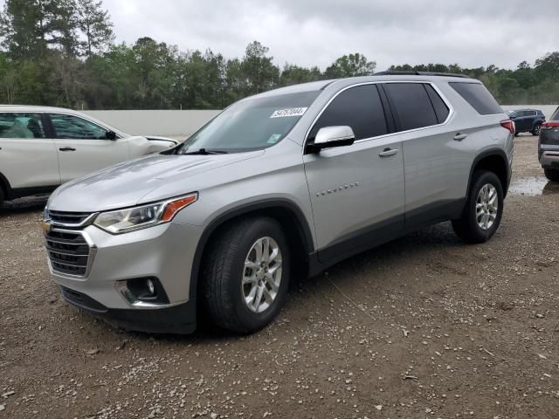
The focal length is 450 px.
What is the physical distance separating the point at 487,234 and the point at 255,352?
329cm

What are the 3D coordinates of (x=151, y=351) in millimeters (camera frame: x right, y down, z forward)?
(-830, 921, 2896)

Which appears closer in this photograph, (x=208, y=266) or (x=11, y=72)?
(x=208, y=266)

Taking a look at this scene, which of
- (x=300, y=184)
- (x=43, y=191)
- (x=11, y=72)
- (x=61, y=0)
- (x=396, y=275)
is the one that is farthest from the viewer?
(x=61, y=0)

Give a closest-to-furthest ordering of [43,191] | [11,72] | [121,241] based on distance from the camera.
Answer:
1. [121,241]
2. [43,191]
3. [11,72]

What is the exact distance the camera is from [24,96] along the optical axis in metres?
44.0

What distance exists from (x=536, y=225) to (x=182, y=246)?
16.0 ft

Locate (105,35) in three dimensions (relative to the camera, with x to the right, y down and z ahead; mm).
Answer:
(-23035, -23035, 59031)

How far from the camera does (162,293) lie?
104 inches

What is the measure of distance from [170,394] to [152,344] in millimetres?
576

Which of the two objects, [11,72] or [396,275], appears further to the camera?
[11,72]

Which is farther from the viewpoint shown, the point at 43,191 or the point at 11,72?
the point at 11,72

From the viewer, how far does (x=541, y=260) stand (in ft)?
14.3

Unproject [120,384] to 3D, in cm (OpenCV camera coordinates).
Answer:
(-92, 101, 258)

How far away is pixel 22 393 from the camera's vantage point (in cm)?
253

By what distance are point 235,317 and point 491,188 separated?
137 inches

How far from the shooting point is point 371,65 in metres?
77.2

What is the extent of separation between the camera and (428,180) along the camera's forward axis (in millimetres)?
4168

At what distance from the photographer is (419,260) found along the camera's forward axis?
4484 millimetres

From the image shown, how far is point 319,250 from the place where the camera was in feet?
10.9

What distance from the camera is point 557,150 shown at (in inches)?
335

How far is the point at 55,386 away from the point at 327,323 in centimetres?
177

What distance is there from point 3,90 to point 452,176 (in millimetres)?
48933
